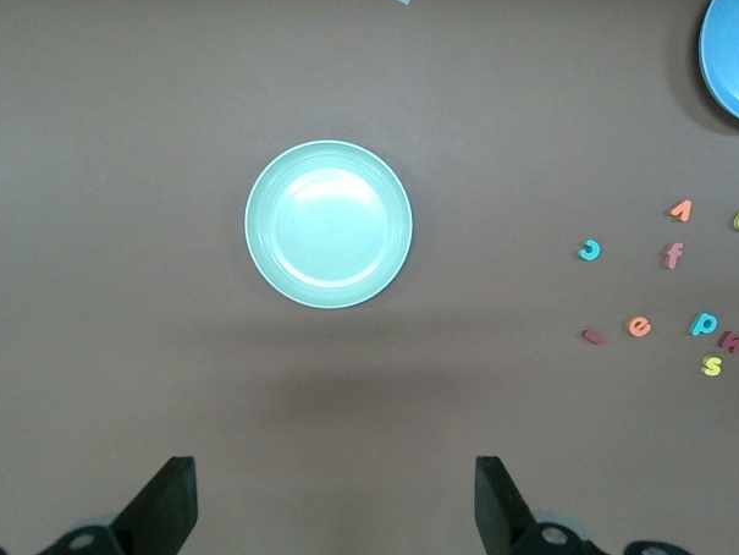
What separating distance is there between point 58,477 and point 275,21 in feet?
2.130

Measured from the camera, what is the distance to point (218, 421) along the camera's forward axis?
2.017 feet

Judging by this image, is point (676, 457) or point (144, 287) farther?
point (676, 457)

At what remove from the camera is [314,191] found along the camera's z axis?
57.4 cm

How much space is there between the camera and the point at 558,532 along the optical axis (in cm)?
10.3

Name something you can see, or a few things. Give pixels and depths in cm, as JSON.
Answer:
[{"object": "green plate", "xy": [327, 224], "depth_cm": 57.9}]

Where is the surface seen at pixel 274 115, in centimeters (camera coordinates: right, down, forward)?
(-11.4, -19.4, 56.9)

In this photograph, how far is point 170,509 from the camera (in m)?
0.128

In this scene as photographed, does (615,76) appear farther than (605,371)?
No

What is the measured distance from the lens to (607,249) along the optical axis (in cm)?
59.4

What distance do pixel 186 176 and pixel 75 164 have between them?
0.136 meters

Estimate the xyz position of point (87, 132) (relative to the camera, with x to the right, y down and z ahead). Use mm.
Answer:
(-340, -174, 567)

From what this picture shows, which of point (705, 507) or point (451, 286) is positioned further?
point (705, 507)

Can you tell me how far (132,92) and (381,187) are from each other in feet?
1.042

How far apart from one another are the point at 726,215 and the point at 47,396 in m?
0.898

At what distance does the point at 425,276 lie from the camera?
1.952ft

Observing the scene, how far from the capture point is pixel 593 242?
1.929 feet

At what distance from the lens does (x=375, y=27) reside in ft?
1.829
